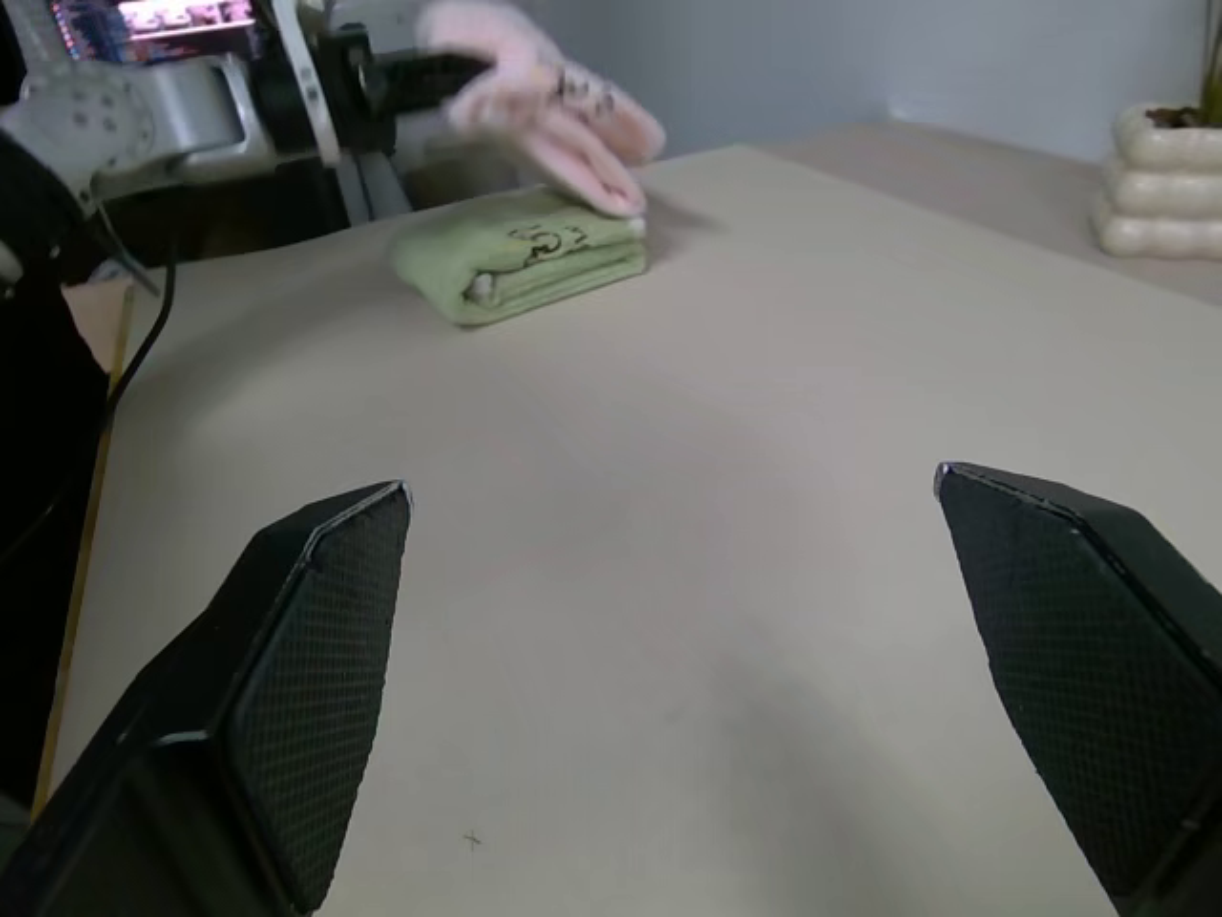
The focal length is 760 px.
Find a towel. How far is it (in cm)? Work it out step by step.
Pixel: (489, 258)
Edges: (410, 285), (613, 217)
Apparent span = √((613 − 410)² + (285 − 217)²) = 214 px
True span ≈ 14.6 cm
Depth = focal length × true span ÷ apparent span = 760 × 14.6 ÷ 214 = 51.9 cm
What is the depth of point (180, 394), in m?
0.448
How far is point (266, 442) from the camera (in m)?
0.397
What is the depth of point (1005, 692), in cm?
8.5
